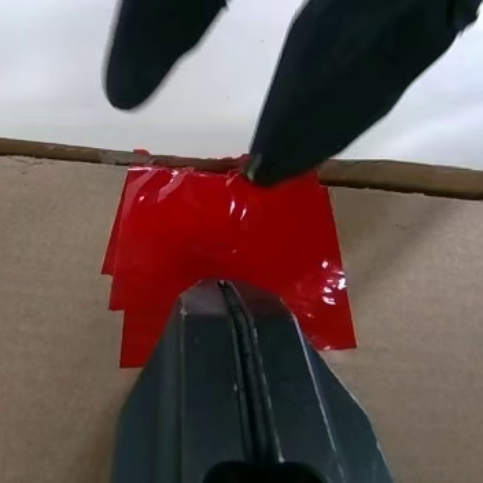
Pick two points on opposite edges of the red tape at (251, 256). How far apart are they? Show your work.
Physical size ≈ 4.8 cm
Opposite edges: (102, 269), (339, 249)
Apparent size = √((339 − 102)² + (269 − 249)²) = 238 px
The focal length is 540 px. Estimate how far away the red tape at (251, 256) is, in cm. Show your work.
Depth = focal length × physical size / apparent size = 540 × 4.8 / 238 = 10.9 cm
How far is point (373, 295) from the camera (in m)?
0.105
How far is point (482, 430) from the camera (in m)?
0.091
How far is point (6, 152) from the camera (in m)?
0.127
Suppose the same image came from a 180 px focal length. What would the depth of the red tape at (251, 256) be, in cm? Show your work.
Depth = focal length × physical size / apparent size = 180 × 4.8 / 238 = 3.6 cm
